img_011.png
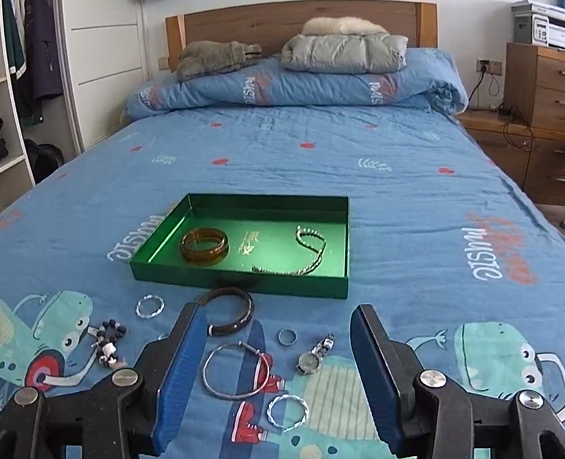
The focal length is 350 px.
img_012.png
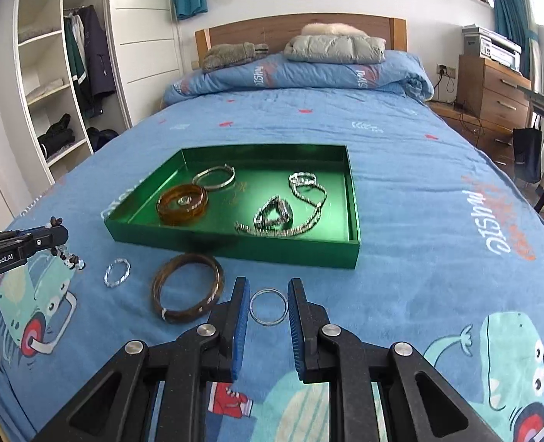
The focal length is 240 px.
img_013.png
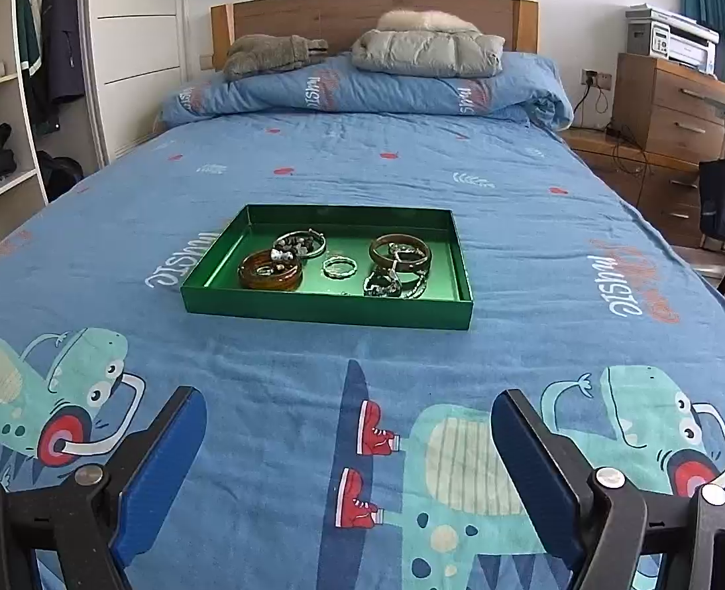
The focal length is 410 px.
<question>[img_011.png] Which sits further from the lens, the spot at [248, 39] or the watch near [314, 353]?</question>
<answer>spot at [248, 39]</answer>
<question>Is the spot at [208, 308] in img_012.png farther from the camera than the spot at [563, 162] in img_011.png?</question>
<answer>no</answer>
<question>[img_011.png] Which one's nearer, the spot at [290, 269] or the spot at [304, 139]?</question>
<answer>spot at [290, 269]</answer>
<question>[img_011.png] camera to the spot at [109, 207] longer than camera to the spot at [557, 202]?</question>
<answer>no</answer>
